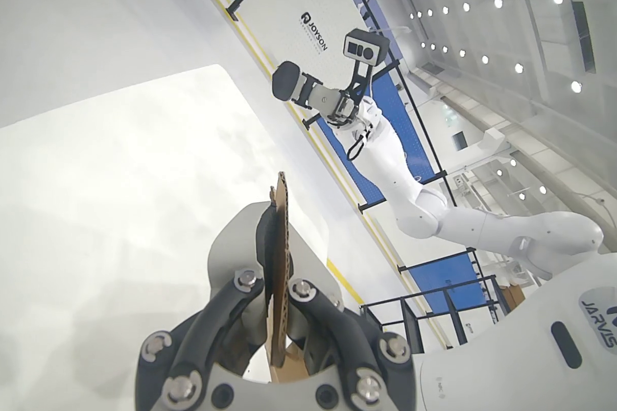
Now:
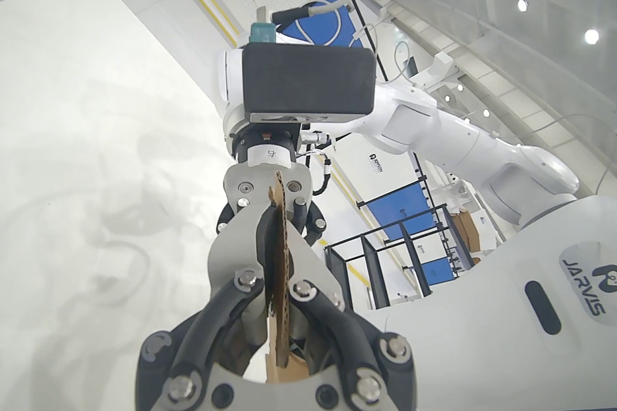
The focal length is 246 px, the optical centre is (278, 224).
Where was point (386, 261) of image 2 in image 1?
[428, 334]
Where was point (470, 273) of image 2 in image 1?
[503, 320]
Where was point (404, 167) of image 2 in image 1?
hidden
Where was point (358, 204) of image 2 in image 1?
[399, 269]
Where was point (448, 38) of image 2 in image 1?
[499, 115]
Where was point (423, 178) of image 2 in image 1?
[472, 249]
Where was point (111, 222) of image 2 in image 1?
[213, 226]
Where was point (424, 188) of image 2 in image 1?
[474, 262]
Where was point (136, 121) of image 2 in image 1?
[234, 163]
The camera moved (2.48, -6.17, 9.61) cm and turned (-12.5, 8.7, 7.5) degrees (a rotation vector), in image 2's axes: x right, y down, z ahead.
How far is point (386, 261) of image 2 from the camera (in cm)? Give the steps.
Match in image 1: (428, 334)
Lens distortion: small
Without the rotation = (428, 334) rotated by (12.5, -8.7, -7.5) degrees = (382, 254)
Disparity in y = 254 - 261 = -7 px, too small to triangulate
Depth by eye ≈ 371.0 cm
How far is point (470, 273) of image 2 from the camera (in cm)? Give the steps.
Match in image 1: (503, 320)
Lens distortion: too large to triangulate
Depth by eye ≈ 40.7 cm
